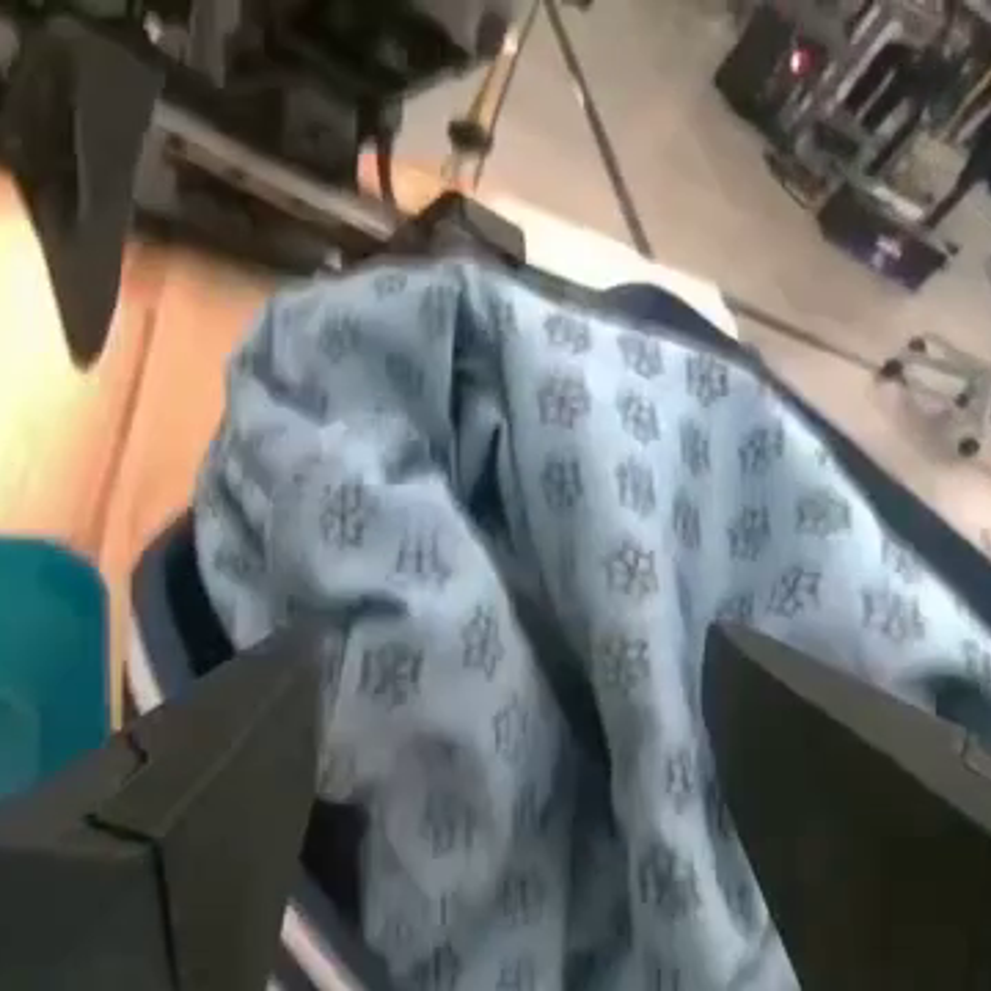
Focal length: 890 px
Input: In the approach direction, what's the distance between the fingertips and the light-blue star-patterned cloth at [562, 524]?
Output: Still 50 mm.
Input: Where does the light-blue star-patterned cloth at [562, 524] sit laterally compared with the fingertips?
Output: Roughly 10 mm right for the light-blue star-patterned cloth at [562, 524].
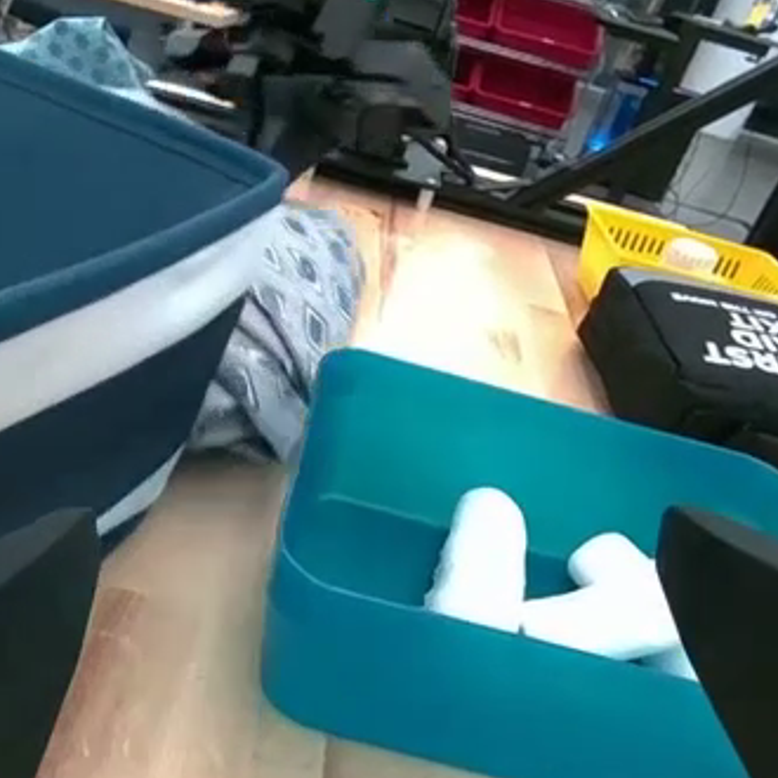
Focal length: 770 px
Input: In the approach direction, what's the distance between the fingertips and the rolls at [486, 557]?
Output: Still 137 mm.
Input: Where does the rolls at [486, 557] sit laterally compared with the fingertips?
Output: Roughly 52 mm right for the rolls at [486, 557].
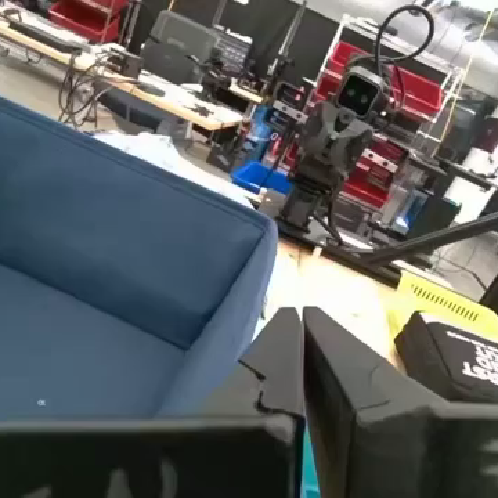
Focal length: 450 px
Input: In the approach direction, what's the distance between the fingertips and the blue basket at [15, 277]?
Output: Still 242 mm.
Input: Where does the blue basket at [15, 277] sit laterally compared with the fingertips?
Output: Roughly 208 mm left for the blue basket at [15, 277].
